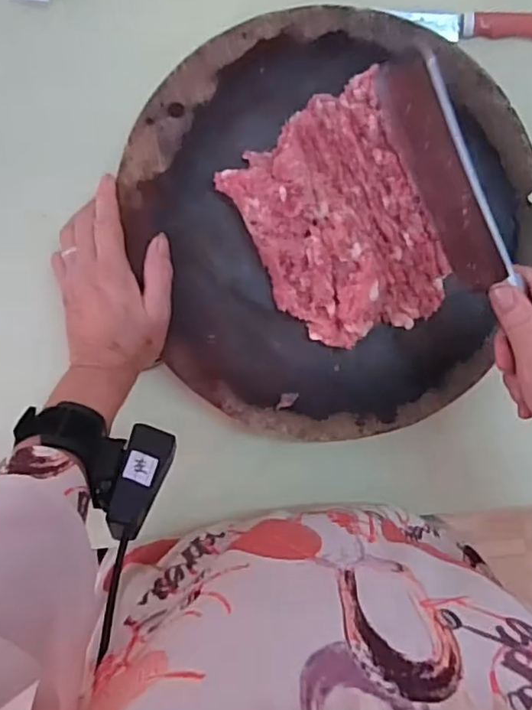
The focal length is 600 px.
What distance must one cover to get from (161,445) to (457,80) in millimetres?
362

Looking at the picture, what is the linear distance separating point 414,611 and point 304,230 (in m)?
0.259

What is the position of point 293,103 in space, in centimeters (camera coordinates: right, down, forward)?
(2.2, -19.6, 45.2)

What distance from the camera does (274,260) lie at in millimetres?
434

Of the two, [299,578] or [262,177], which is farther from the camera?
[262,177]

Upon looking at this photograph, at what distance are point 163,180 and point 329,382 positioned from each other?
0.201 meters

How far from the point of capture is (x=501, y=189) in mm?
467

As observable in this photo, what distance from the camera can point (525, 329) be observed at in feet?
1.143

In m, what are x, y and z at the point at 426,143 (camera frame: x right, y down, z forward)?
(0.106, -0.139, 0.382)

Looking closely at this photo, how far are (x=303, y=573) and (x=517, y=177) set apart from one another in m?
0.347

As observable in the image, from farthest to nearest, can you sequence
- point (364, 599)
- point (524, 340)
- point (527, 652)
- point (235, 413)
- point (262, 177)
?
1. point (235, 413)
2. point (262, 177)
3. point (524, 340)
4. point (364, 599)
5. point (527, 652)

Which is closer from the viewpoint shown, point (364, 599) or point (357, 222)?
point (364, 599)

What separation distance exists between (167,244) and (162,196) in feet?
0.123

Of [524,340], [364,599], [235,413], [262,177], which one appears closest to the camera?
[364,599]

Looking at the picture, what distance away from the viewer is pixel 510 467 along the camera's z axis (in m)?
0.544

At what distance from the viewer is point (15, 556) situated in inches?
12.57

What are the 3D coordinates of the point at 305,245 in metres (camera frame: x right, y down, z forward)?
(0.029, -0.081, 0.434)

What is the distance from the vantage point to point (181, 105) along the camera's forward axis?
446mm

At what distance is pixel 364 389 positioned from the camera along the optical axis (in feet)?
1.550

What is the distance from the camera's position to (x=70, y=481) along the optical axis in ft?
1.192

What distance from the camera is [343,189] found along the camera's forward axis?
44.4 cm

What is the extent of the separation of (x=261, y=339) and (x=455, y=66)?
0.872ft

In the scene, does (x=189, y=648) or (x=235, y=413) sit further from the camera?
(x=235, y=413)
